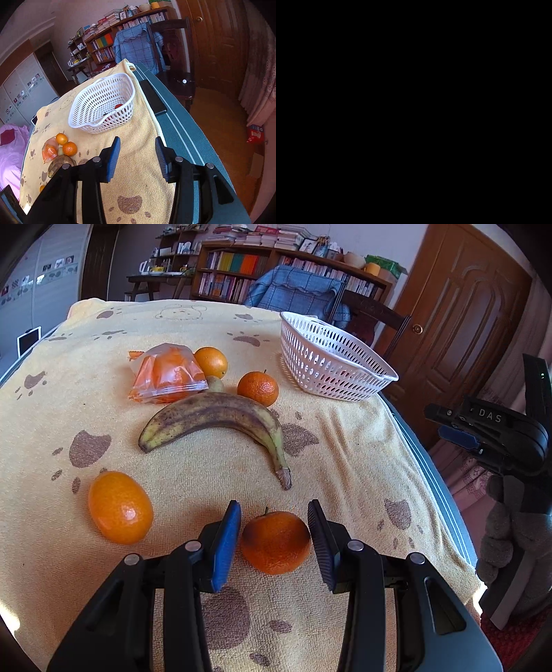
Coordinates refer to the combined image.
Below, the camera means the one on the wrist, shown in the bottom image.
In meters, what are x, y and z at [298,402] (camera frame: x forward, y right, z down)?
(0.248, 0.029, -0.058)

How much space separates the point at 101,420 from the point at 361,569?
21.6cm

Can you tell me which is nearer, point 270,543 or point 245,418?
point 270,543

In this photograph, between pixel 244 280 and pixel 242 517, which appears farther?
pixel 244 280

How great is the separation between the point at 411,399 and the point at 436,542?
4.647 ft

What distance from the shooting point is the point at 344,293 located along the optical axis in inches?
33.42

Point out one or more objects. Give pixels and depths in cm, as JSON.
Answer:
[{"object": "white basket", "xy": [332, 362], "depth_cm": 20.6}, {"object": "yellow paw-print towel", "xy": [345, 445], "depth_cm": 22.0}, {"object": "spotted banana", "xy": [221, 420], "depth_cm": 17.0}]

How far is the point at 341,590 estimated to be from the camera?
0.065m

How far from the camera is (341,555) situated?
76mm

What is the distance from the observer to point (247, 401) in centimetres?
17.9

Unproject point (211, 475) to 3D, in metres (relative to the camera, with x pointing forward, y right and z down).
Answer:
(0.150, -0.046, 0.018)

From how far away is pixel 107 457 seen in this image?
127 mm

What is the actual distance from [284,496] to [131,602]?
127mm

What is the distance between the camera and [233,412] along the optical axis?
17.0 centimetres

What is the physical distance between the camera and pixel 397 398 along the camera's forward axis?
1.311 metres

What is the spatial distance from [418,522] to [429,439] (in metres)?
1.486

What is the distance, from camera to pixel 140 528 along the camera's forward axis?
0.093 metres

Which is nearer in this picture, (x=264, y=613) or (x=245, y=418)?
(x=264, y=613)
